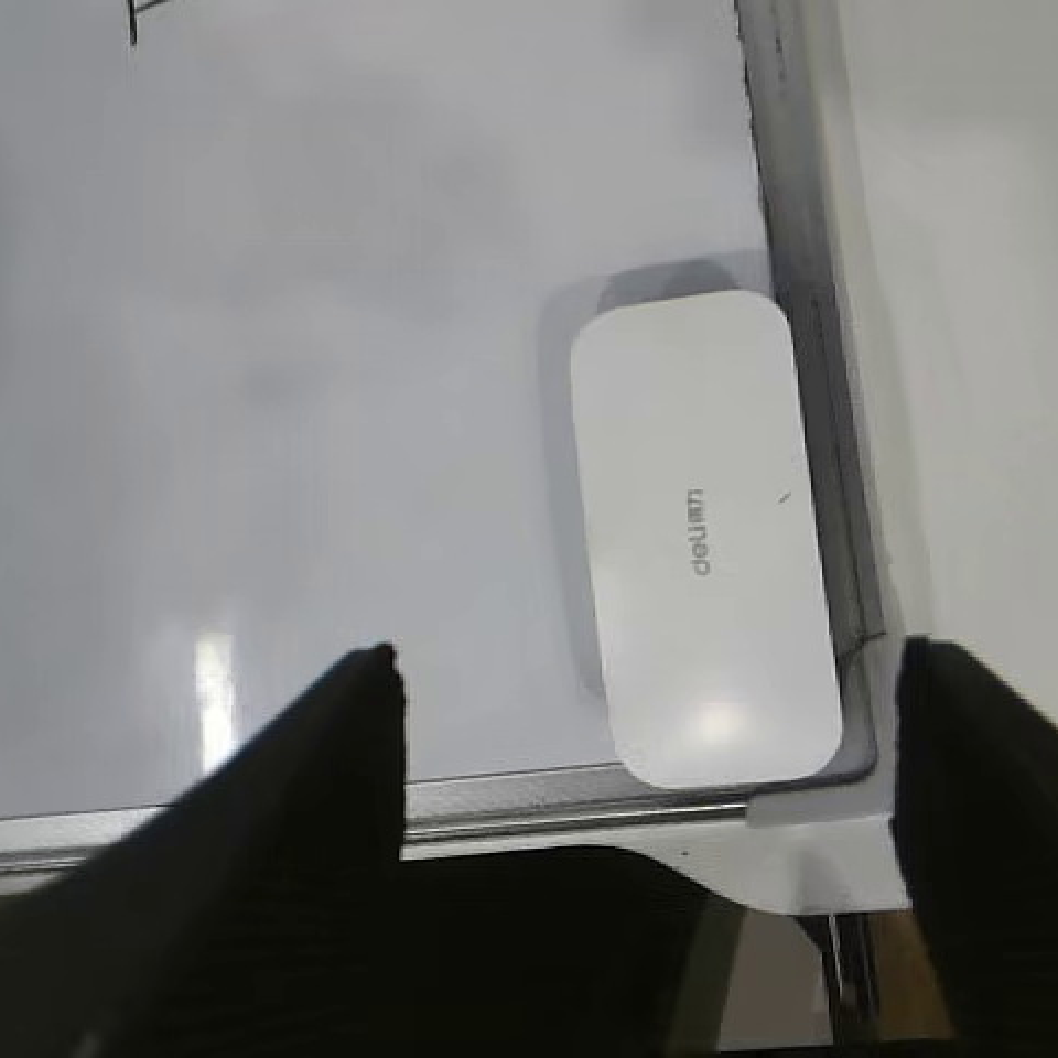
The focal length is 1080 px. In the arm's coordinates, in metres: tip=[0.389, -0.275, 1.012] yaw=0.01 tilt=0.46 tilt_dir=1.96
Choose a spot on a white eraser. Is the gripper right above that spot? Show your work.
White eraser: at (704, 536)
Going straight down, the gripper lands at: (748, 585)
Offset right in the image: about -0.012 m
Offset up in the image: about 0.012 m
Image right, in the arm's axes = (cos(yaw), sin(yaw)) = (cos(0.01), sin(0.01)) = (1.000, 0.010)
Image up, in the arm's axes = (-sin(yaw), cos(yaw)) = (-0.010, 1.000)
Move = offset right * image right + offset up * image up = -0.012 * (1.000, 0.010) + 0.012 * (-0.010, 1.000) = (-0.012, 0.012) m
New position = tip + move = (0.389, -0.275) + (-0.012, 0.012) = (0.377, -0.263) m
Length of the move = sqrt((-0.012)^2 + 0.012^2) = 0.017 m
Lined up (within 0.02 m)? 0.017 < 0.02, so yes
